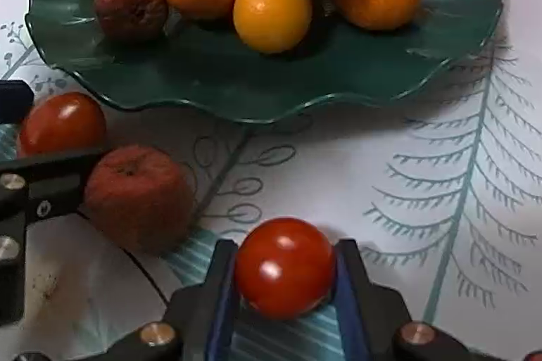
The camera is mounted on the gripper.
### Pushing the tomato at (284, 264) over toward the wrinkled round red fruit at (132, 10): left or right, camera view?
Left.

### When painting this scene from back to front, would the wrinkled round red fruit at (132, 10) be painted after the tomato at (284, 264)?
No.

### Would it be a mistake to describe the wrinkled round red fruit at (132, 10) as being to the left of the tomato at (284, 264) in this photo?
No.

